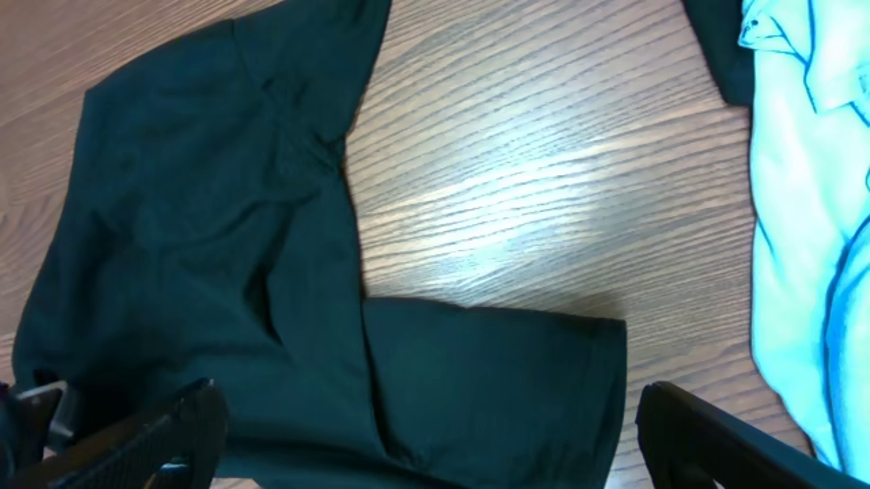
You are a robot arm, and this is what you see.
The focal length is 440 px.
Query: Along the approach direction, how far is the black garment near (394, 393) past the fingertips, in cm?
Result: It's 20.1cm.
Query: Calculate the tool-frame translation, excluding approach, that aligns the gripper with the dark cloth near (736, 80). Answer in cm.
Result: It's 20.1cm right and 4.8cm up.
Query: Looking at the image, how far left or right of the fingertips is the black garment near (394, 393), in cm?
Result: 3.1cm left, approximately.
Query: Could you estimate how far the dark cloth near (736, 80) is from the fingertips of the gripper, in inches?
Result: approx 12.4in
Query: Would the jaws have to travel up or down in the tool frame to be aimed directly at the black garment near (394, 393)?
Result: Move the gripper down.
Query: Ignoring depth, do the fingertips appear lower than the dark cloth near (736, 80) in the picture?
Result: Yes.
